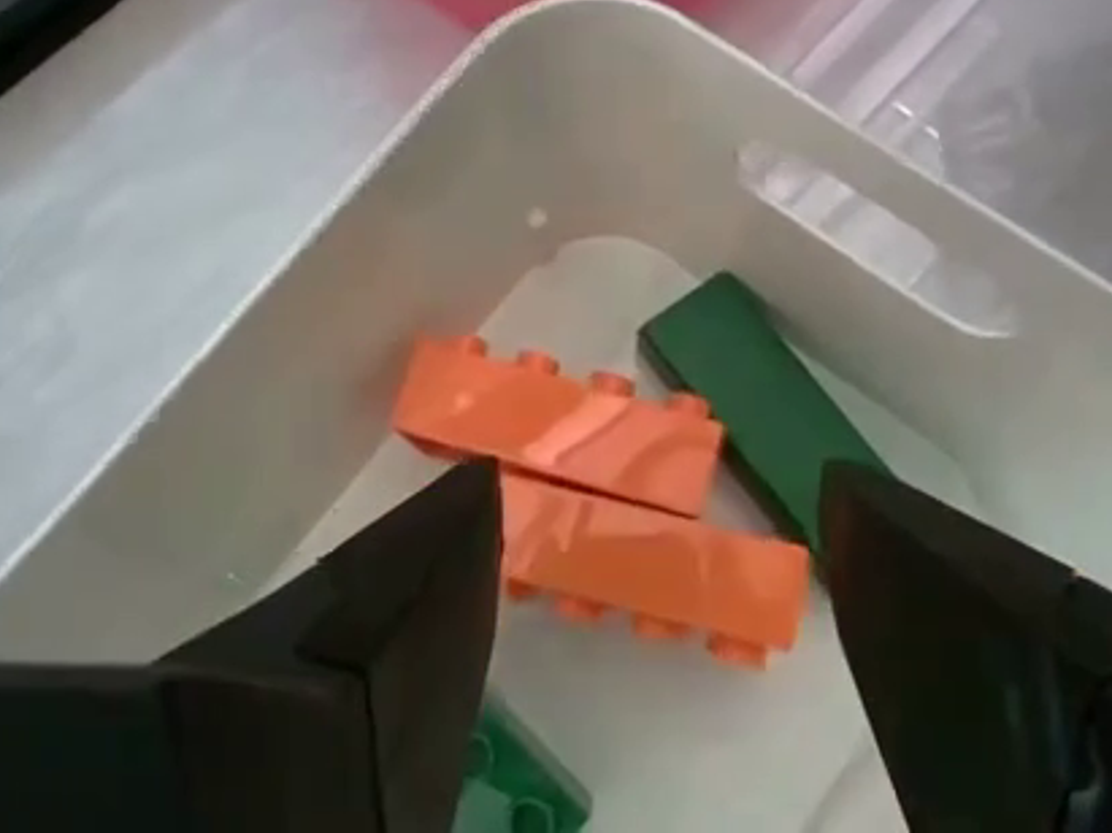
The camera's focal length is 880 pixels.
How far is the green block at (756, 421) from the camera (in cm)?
19.8
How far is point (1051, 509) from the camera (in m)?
0.169
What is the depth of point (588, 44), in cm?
15.3
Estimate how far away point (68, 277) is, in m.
0.230
